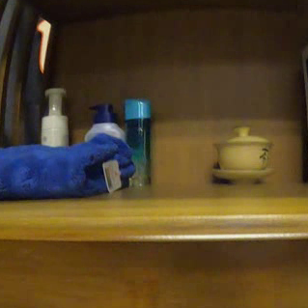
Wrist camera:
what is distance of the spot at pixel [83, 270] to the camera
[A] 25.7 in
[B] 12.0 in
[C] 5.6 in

C

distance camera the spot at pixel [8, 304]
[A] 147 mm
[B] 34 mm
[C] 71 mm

A

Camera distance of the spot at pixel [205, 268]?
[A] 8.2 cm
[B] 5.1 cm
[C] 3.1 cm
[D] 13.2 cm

D

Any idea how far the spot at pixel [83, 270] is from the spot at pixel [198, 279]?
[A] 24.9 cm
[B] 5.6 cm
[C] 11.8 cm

B

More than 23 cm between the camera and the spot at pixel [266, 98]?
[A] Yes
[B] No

A

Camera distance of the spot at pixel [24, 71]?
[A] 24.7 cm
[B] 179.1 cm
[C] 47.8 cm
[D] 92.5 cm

C

